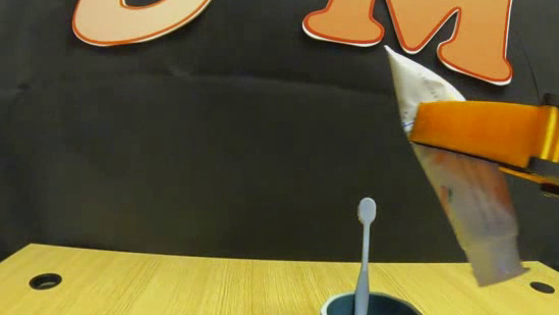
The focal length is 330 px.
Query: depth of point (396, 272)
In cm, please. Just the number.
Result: 51.4
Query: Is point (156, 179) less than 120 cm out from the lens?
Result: yes
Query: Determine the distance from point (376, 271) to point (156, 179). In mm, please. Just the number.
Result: 414
